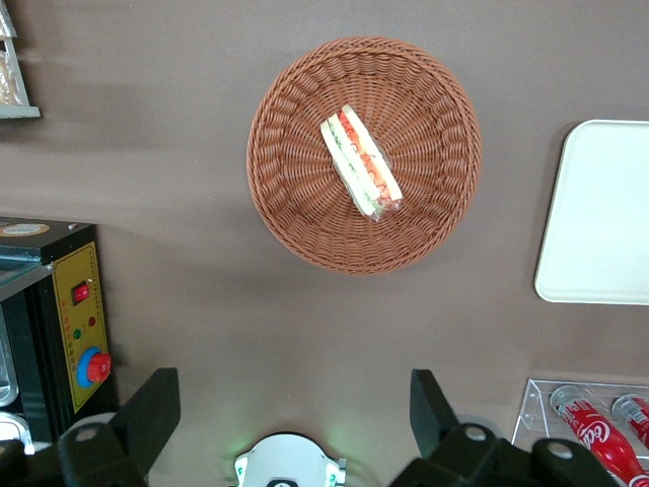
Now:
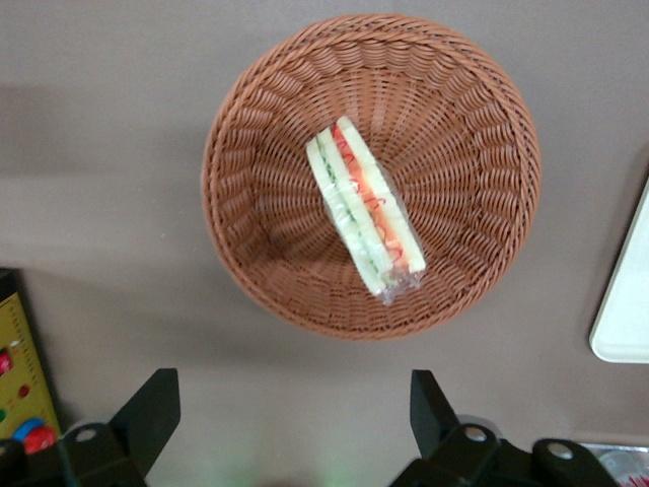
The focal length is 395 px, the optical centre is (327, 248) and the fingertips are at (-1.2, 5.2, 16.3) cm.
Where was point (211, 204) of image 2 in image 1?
[253, 164]
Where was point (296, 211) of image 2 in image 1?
[311, 176]
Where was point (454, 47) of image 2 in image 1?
[418, 57]
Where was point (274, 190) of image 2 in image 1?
[295, 160]
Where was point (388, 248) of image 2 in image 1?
[376, 185]
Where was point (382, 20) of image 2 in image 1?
[372, 40]
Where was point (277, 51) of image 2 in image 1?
[303, 59]
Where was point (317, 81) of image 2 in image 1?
[328, 83]
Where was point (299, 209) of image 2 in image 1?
[313, 174]
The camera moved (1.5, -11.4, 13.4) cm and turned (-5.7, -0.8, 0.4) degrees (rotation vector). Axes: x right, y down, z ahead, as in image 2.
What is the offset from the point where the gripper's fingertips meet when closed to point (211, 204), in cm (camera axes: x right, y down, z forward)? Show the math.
Match in image 1: (253, 164)
Lens distortion: small
Without the rotation = (253, 164) rotated by (5.7, 0.8, -0.4) degrees = (256, 123)
Disparity in y = 123 - 204 = -81 px
Pixels from centre = 123 - 248 = -125 px
Depth = (focal length · move down - pixels from centre · move ahead) / disparity = (395 · (-11.4) - (-125) · 13.4) / (-81) = (-4503 - (-1675)) / (-81) = -2828 / (-81) = 34.9 cm
Right of the camera = (x - centre x) · depth / focal length = (211 - 327) · 34.9 / 395 = -10.2 cm
Down from the camera = (y - centre y) · depth / focal length = (204 - 248) · 34.9 / 395 = -3.9 cm
Offset = (right, down, depth) - fingertips = (-10.2, -3.9, 34.9) - (-1.2, 5.2, 16.3) = (-9.0, -9.1, 18.6) cm
If I closed now, would that point be between the fingertips? no
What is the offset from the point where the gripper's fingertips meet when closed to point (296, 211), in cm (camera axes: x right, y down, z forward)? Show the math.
Match in image 1: (311, 176)
Lens distortion: small
Without the rotation = (311, 176) rotated by (5.7, 0.8, -0.4) degrees = (316, 135)
Disparity in y = 135 - 211 = -76 px
Pixels from centre = 135 - 248 = -113 px
Depth = (focal length · move down - pixels from centre · move ahead) / disparity = (395 · (-11.4) - (-113) · 13.4) / (-76) = (-4503 - (-1514.2)) / (-76) = -2988.8 / (-76) = 39.3 cm
Right of the camera = (x - centre x) · depth / focal length = (296 - 327) · 39.3 / 395 = -3.1 cm
Down from the camera = (y - centre y) · depth / focal length = (211 - 248) · 39.3 / 395 = -3.7 cm
Offset = (right, down, depth) - fingertips = (-3.1, -3.7, 39.3) - (-1.2, 5.2, 16.3) = (-1.9, -8.9, 23.0) cm
If I closed now, would that point be between the fingertips? no
